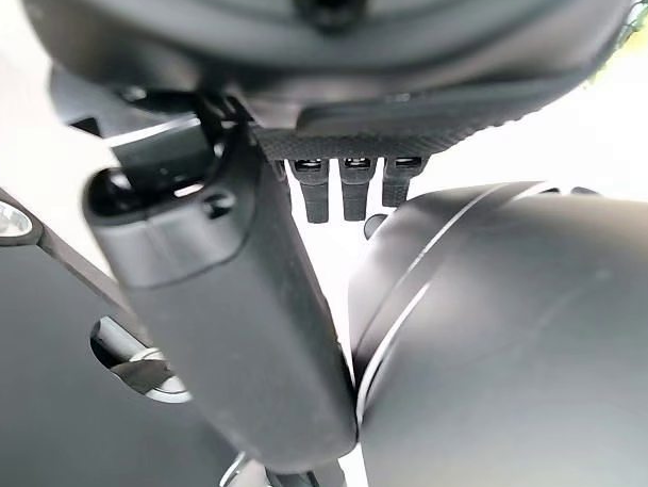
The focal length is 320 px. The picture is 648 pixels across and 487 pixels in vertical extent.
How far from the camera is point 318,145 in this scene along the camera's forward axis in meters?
0.082

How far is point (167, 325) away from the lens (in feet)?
0.225

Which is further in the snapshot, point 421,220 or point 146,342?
point 146,342

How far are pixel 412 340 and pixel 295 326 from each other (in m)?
0.037

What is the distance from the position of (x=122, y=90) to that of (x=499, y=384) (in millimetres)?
88

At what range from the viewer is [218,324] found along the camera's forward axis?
73mm

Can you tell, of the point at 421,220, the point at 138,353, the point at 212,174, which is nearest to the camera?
the point at 212,174

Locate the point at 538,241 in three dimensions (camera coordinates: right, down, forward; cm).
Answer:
(5.2, 0.0, 7.8)

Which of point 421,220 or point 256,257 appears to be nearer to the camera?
point 256,257

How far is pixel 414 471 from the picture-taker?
76 millimetres

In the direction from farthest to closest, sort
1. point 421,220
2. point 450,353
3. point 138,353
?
1. point 138,353
2. point 421,220
3. point 450,353

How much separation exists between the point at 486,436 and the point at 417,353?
2.9 cm

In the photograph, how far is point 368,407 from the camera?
0.326 feet

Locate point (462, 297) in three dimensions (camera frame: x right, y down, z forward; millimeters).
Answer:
(37, 15, 86)

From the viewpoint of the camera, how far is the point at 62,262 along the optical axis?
2.063 ft

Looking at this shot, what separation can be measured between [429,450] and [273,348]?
0.143 feet

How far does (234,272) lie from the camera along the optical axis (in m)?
0.066

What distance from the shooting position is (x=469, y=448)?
0.064 meters

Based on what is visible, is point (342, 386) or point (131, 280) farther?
point (342, 386)

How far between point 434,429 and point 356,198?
0.460ft

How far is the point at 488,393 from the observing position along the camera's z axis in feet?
0.213

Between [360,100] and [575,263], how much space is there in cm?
5.6

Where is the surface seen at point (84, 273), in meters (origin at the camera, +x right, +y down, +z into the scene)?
(-0.466, 0.058, 0.618)
